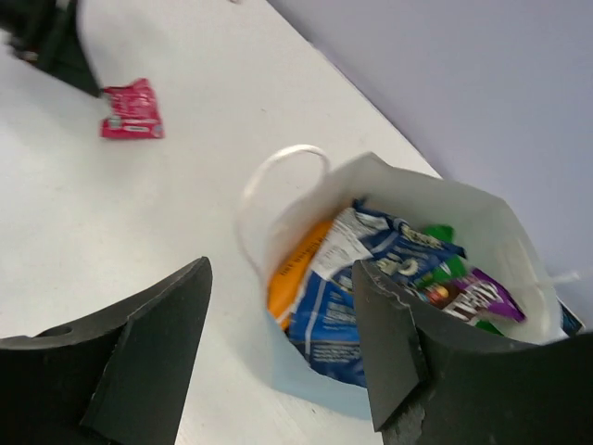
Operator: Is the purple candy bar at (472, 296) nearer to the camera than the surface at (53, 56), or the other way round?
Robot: the purple candy bar at (472, 296)
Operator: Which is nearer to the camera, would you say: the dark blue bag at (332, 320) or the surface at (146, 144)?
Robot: the dark blue bag at (332, 320)
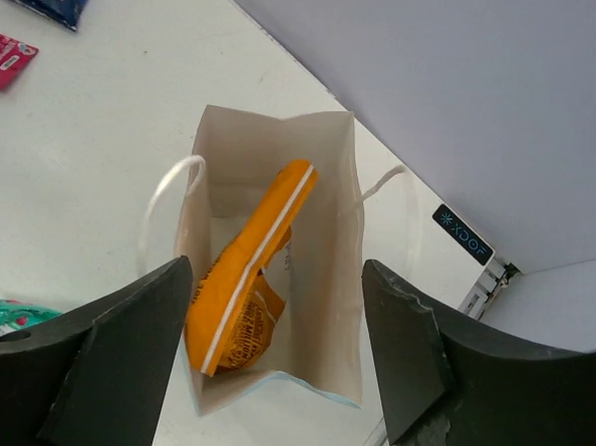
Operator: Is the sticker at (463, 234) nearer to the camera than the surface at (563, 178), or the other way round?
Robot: the surface at (563, 178)
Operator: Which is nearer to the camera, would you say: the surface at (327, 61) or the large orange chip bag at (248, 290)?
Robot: the large orange chip bag at (248, 290)
